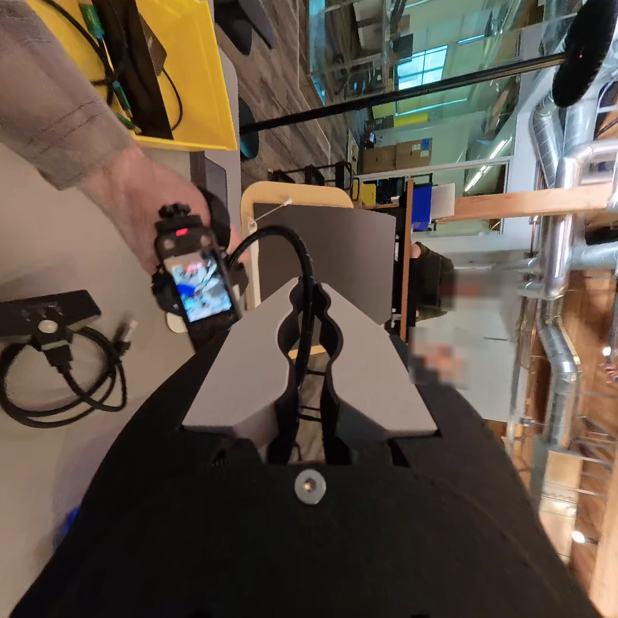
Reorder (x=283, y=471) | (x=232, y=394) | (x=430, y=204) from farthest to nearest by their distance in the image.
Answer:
(x=430, y=204) → (x=232, y=394) → (x=283, y=471)

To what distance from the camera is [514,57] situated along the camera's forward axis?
10.464ft

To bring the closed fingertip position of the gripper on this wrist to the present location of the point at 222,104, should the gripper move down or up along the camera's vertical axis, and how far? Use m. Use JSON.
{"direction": "up", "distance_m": 0.366}

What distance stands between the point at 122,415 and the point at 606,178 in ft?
12.437

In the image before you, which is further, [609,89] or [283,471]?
[609,89]

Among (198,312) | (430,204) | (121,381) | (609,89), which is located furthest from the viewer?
(609,89)

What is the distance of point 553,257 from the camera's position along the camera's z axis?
2399mm

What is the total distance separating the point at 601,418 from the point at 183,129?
4.775 meters

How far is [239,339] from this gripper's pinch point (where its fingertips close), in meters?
0.071

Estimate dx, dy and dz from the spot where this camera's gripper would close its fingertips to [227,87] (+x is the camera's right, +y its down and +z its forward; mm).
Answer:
(-202, -533, 490)

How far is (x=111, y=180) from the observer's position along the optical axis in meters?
0.197

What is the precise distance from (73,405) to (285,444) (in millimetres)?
411

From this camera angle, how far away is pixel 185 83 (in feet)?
1.587

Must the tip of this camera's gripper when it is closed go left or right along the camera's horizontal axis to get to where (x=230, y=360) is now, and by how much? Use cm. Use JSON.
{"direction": "left", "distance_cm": 2.5}

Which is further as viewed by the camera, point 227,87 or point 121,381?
point 227,87

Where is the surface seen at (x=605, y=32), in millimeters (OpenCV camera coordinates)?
(1232, -1151, 1078)

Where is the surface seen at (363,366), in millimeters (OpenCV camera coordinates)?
(17, 18, 81)

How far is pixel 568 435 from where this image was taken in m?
2.605

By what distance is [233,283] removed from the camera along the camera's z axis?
275 millimetres

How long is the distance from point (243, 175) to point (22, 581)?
211.9 centimetres

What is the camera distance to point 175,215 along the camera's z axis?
199mm

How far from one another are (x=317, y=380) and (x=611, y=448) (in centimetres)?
337.2

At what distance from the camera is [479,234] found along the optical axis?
349.2 centimetres

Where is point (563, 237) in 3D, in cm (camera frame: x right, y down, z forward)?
(229.0, -64.5, 233.6)

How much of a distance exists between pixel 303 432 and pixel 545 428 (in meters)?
2.732

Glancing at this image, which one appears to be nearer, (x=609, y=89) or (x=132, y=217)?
(x=132, y=217)

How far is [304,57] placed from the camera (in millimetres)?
2956
